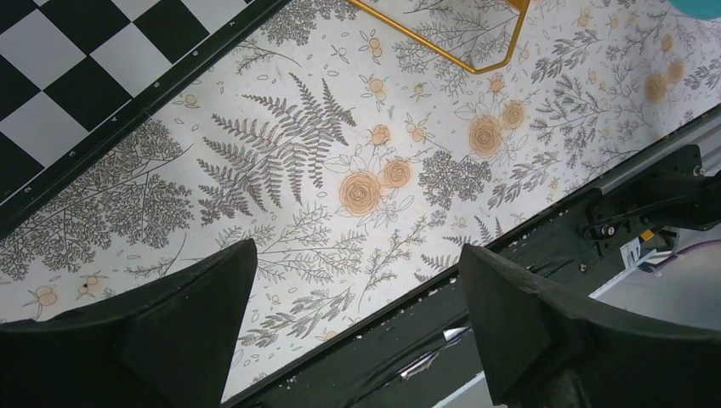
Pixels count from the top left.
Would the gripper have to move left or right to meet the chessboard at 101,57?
left
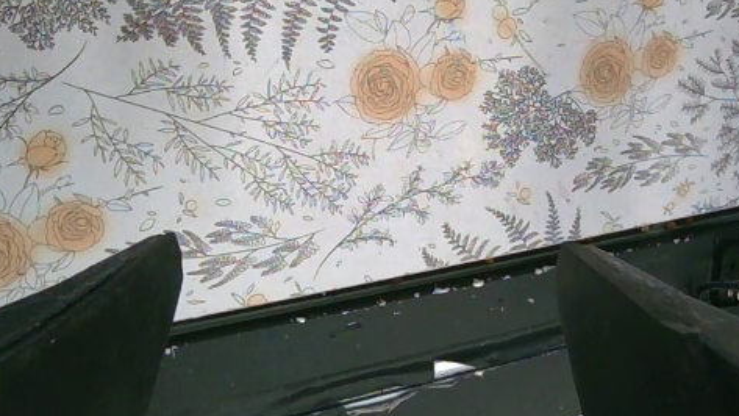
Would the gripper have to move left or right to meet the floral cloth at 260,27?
left
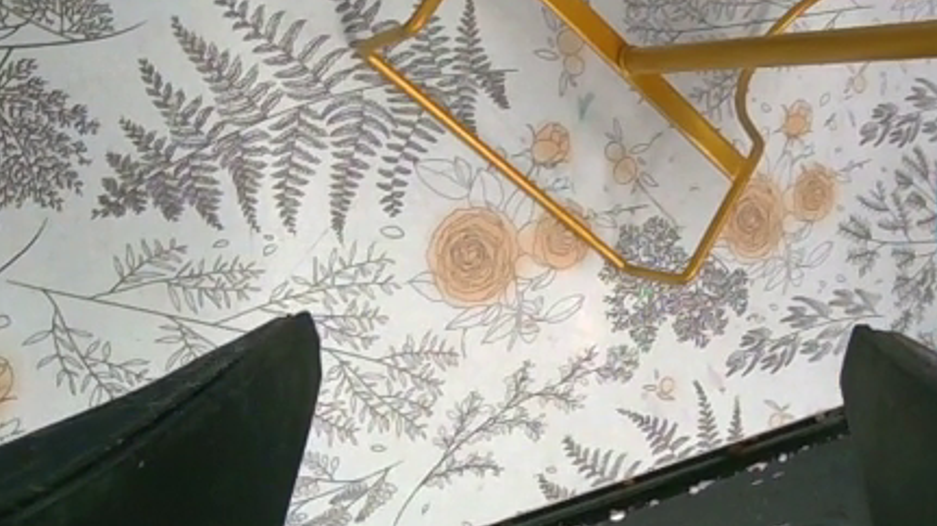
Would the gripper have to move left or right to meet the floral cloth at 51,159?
left
